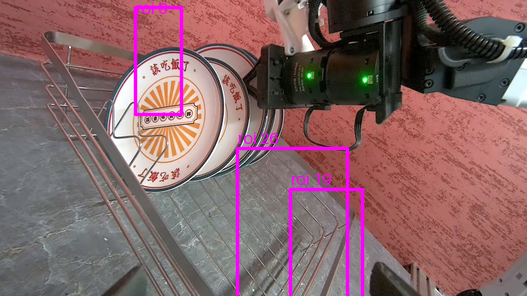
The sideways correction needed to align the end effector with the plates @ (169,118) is 11 cm to the left.
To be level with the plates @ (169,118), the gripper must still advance 23 cm.
